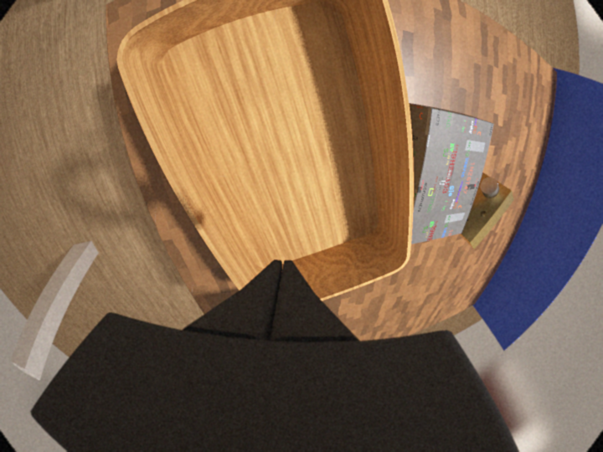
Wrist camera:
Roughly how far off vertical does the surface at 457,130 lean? about 90 degrees
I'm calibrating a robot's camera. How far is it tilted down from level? about 54 degrees
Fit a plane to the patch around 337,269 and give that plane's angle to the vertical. about 0 degrees
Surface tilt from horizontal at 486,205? about 90 degrees
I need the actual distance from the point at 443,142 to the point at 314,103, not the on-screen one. about 15.8 cm
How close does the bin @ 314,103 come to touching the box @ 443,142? about 1.1 cm
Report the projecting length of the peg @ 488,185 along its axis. about 1.5 cm
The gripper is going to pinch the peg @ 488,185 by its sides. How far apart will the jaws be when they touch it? about 3.4 cm
